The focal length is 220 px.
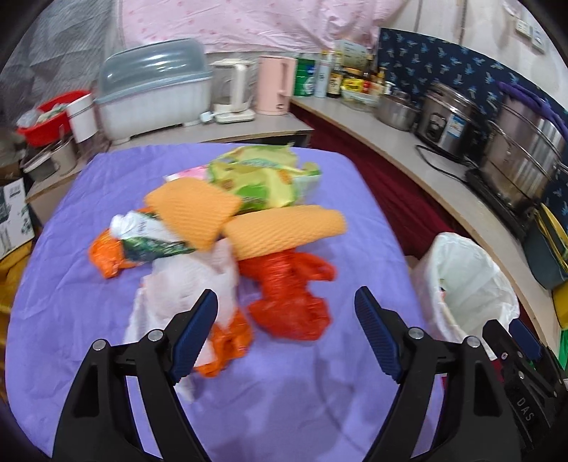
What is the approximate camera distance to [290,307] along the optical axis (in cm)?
19.6

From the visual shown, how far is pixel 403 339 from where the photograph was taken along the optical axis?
0.07m

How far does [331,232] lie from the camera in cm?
24.2

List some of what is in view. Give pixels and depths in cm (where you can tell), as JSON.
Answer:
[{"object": "orange bag", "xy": [110, 255], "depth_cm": 21.3}, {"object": "pink kettle", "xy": [276, 85], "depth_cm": 68.2}, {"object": "purple-covered table", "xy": [88, 284]}, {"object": "red plastic bag", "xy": [291, 295], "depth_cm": 20.5}, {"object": "crumpled carton", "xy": [149, 237], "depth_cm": 21.7}, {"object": "yellow-green wrapper", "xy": [263, 177], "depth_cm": 27.2}]

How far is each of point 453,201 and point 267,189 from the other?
44.8 cm

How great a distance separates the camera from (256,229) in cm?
19.9

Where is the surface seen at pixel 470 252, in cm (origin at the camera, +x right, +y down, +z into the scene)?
(39.7, 4.6, 34.1)

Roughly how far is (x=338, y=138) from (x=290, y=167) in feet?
1.79

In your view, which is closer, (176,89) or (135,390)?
(135,390)

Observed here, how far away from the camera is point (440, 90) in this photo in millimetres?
518

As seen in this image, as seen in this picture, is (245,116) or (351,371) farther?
(245,116)

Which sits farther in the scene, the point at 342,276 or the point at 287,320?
the point at 342,276

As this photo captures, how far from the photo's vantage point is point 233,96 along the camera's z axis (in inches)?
24.18

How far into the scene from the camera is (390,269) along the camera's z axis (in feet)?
0.99

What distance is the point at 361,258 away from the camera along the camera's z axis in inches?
12.13

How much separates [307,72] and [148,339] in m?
1.02

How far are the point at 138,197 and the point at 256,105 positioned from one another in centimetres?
63.0

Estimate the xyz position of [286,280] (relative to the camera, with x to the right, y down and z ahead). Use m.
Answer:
(0.002, 0.049, 0.214)
